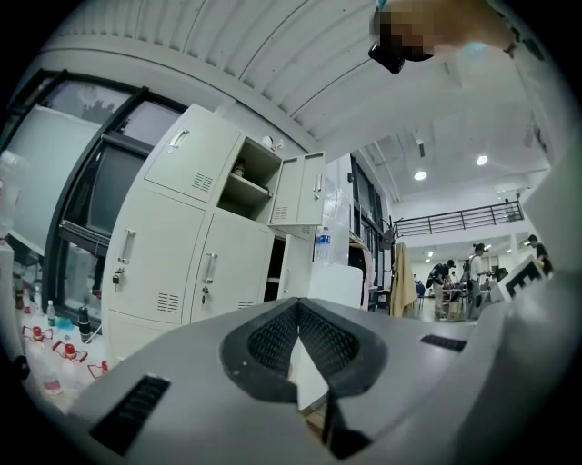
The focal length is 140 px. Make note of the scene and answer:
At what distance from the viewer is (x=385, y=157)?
3.922 meters

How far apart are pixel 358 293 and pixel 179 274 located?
1092 mm

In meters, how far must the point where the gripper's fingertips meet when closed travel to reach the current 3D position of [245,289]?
0.487

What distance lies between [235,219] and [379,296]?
4.775 metres

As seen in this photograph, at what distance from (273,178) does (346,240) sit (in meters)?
0.754

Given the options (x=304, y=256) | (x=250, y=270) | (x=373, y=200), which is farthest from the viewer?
(x=373, y=200)

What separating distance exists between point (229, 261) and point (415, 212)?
6.999 m

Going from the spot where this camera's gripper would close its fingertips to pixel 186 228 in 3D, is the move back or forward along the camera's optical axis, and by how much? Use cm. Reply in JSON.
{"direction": "forward", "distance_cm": 29.6}

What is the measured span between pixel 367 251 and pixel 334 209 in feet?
3.762

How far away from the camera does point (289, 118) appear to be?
4.477ft

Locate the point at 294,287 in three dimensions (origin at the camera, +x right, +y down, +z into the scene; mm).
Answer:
(6, 259, 616)

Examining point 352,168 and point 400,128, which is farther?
point 352,168

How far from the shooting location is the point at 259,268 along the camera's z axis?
22.62 inches

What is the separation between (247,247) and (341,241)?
0.749 meters

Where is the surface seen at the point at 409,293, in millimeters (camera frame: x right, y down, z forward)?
(1223, 649, 1114)

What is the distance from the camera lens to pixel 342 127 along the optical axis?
4.606 feet

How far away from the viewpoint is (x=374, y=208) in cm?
459.6

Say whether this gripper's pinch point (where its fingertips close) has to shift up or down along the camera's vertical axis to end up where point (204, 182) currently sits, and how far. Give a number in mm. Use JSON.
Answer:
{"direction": "up", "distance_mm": 248}

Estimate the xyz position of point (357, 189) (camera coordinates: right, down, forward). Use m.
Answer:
(1.769, -1.173, 3.464)

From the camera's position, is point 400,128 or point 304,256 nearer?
point 304,256

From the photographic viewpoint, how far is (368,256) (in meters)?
1.757

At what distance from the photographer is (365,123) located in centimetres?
117.2

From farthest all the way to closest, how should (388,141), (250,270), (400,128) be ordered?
(388,141), (400,128), (250,270)

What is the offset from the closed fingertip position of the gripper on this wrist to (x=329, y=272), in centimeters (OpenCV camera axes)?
(20.1, 18.0, 64.2)

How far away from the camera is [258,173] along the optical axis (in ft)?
2.931

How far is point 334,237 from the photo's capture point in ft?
3.160
